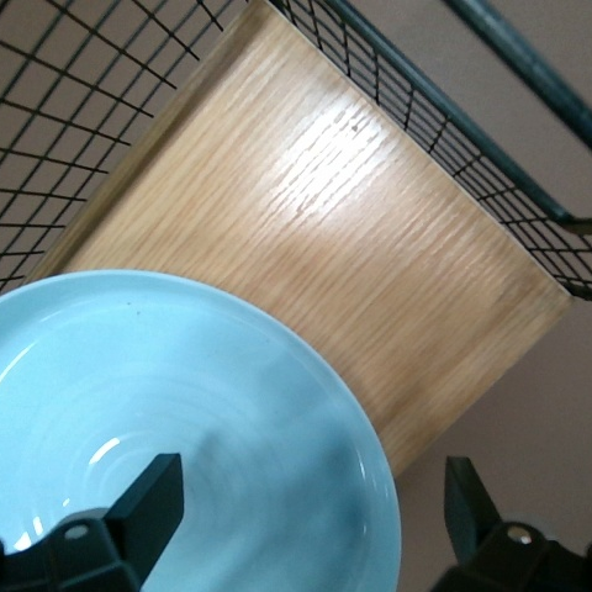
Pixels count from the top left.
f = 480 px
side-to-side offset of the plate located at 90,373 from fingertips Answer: left by 9 cm
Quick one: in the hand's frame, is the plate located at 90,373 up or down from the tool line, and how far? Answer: up by 3 cm
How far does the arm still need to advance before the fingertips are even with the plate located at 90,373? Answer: 2 cm
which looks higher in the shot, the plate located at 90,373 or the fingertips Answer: the plate located at 90,373
